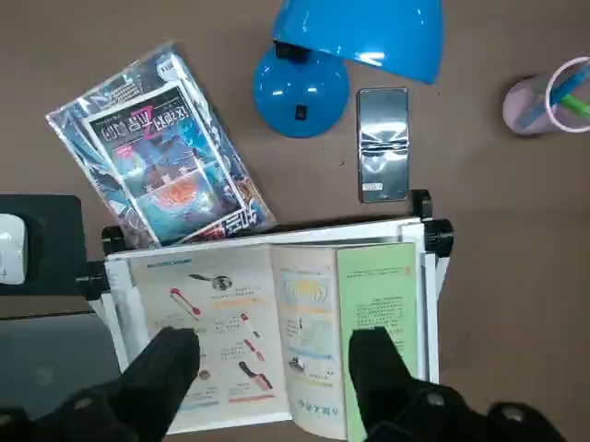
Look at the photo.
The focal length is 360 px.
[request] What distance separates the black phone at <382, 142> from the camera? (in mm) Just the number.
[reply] 533
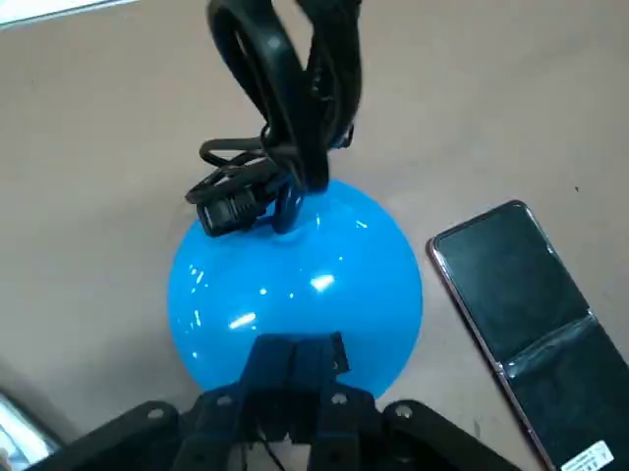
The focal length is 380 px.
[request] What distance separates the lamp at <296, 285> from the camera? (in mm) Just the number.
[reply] 208
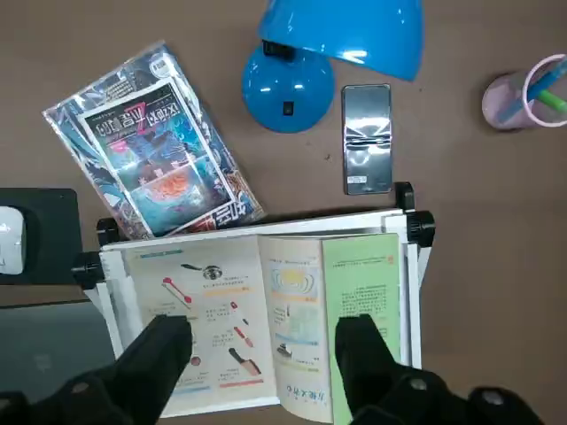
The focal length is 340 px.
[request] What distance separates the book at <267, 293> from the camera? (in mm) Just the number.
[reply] 443
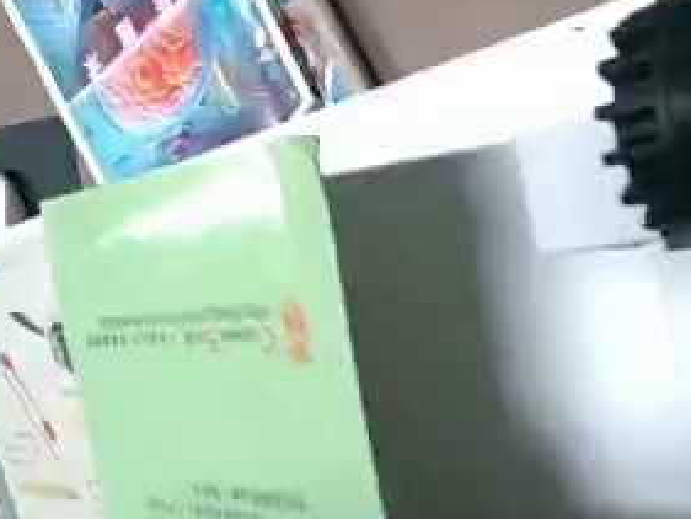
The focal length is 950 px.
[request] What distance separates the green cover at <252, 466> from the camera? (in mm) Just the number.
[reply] 174
